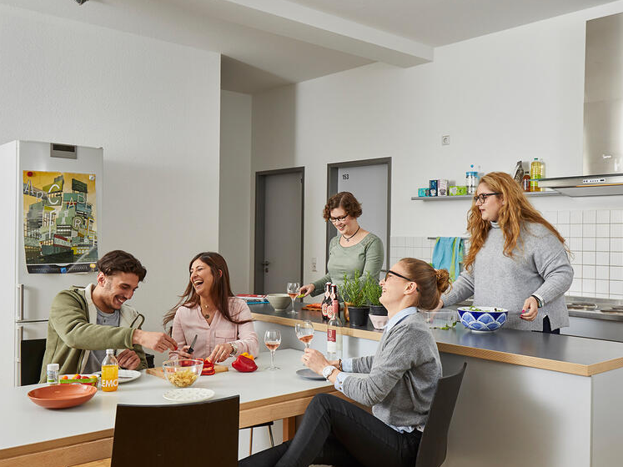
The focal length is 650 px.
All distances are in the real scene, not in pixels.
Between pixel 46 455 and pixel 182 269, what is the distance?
3.60 metres

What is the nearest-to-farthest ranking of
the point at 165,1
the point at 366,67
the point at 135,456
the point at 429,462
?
the point at 135,456
the point at 429,462
the point at 165,1
the point at 366,67

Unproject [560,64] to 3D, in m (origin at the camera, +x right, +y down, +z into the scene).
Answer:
(1.72, -1.17, 4.49)

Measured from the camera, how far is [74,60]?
187 inches

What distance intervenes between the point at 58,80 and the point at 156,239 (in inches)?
54.7

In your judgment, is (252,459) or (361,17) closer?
(252,459)

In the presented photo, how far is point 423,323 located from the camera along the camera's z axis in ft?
7.41

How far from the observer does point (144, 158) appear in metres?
5.11

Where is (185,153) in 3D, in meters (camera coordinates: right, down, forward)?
(-1.04, -0.66, 5.35)

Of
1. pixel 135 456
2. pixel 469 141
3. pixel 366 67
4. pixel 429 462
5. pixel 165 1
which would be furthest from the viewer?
pixel 366 67

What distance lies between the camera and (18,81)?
4.47 meters

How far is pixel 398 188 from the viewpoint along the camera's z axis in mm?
5541

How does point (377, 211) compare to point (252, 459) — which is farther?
point (377, 211)

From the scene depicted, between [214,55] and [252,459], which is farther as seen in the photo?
[214,55]

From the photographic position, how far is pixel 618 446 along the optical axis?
223 centimetres

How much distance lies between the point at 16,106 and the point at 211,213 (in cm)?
174

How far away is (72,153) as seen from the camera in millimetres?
4046

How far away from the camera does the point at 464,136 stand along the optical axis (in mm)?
5036

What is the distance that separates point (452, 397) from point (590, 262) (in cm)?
257

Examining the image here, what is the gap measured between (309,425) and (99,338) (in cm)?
91

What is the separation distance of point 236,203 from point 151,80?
6.72 feet

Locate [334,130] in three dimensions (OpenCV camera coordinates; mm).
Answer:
(214, -983, 6185)

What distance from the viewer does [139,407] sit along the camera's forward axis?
65.1 inches
